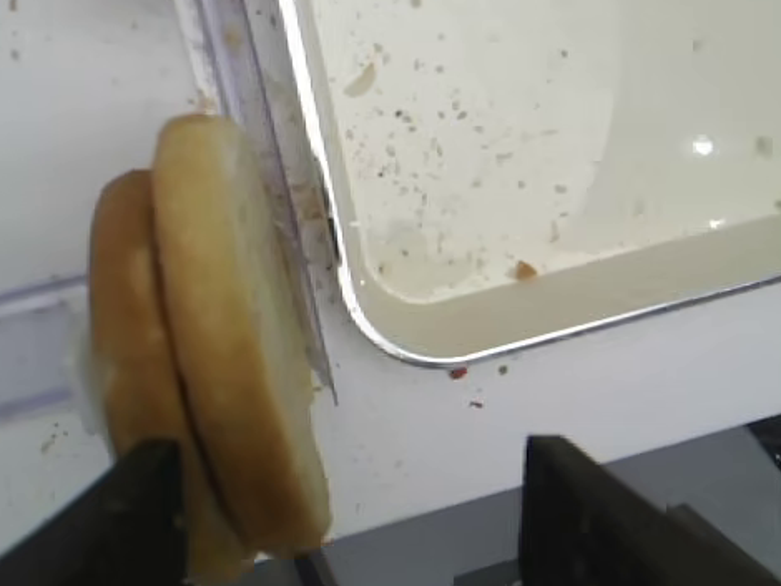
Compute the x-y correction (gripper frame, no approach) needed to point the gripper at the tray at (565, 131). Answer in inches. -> right: 2.4 in / up: 1.3 in
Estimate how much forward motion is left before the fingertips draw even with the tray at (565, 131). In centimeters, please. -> around 12.7 cm
